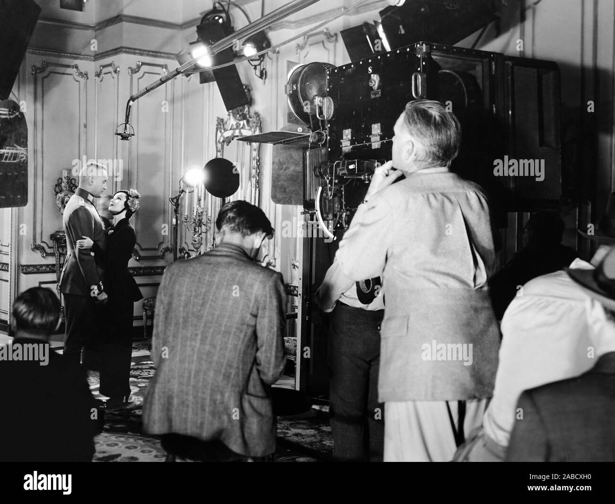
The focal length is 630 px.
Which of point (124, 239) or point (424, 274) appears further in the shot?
point (124, 239)

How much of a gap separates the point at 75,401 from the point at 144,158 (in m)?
5.18

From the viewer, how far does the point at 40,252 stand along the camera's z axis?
6684 millimetres

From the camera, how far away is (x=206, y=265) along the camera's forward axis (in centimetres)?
214

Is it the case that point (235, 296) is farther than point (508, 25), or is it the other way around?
point (508, 25)

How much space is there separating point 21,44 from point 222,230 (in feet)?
8.46

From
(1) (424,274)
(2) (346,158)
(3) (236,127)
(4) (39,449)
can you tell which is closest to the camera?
(1) (424,274)

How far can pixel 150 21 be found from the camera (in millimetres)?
7051

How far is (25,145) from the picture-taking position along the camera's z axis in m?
4.02

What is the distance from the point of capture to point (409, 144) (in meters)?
2.08

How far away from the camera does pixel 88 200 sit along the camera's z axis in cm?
425

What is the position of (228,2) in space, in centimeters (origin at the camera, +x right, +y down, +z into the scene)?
(-79, -252, 635)

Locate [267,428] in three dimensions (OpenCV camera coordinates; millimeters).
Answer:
(-138, 608, 2166)

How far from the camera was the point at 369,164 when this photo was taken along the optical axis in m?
2.83

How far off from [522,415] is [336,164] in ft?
5.79

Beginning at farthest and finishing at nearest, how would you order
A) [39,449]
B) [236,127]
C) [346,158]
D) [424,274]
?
1. [236,127]
2. [346,158]
3. [39,449]
4. [424,274]

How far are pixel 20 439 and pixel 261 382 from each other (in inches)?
38.9

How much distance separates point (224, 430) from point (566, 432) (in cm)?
111

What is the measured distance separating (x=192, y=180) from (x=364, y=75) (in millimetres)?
4396

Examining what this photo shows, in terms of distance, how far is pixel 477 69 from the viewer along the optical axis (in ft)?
9.36

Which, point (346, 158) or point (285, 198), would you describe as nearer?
point (346, 158)

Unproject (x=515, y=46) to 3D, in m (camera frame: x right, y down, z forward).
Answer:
(1.26, -1.24, 3.80)

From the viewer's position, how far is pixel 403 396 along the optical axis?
1979 mm
